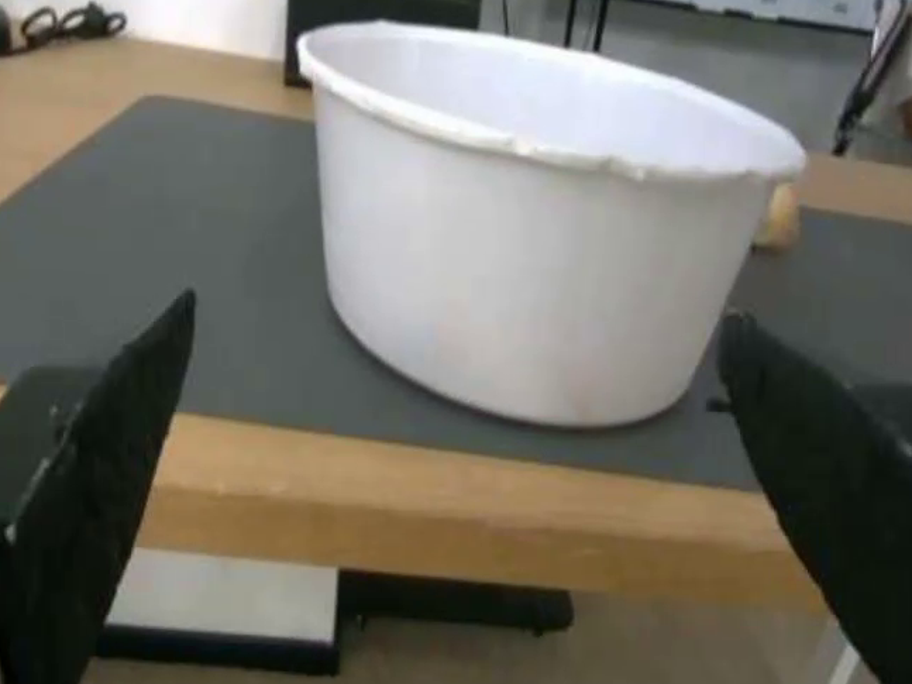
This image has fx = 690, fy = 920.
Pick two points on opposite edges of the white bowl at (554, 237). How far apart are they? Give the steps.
Real span: about 17.6 cm
Edges: (319, 169), (729, 288)
Span in the image = sqrt((729 - 319)^2 + (288 - 169)^2) = 427 px
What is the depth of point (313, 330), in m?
0.332
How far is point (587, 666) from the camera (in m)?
1.280
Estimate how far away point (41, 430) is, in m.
0.087
